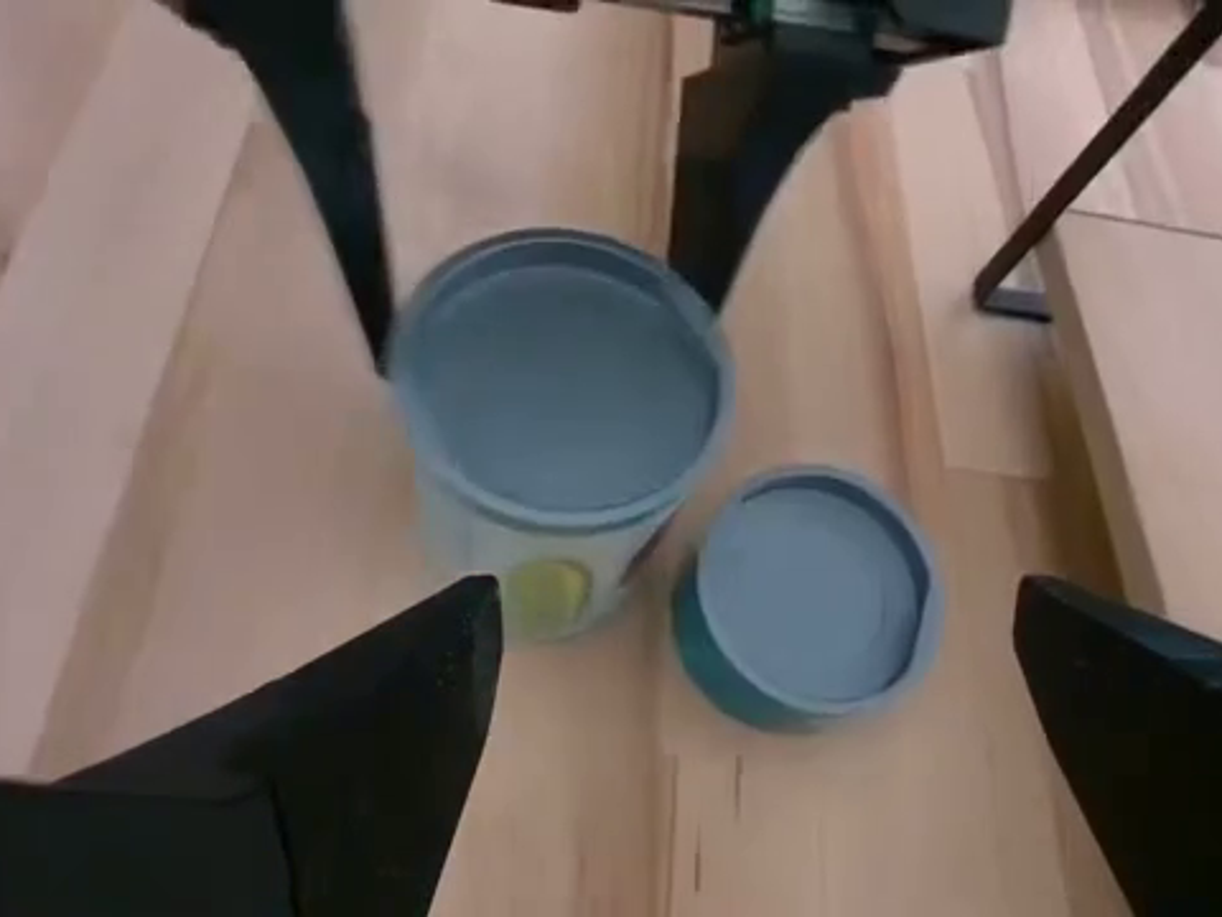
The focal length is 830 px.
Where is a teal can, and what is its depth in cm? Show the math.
Location: (808, 587)
Edges: (761, 478), (841, 719)
Size in pixels = √((841 − 761)² + (719 − 478)²) = 254 px
Physical size ≈ 6.3 cm
Depth = focal length × physical size / size in pixels = 830 × 6.3 / 254 = 20.6 cm
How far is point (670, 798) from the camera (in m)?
0.206
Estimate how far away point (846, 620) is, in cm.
20.9
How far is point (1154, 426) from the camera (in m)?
0.234
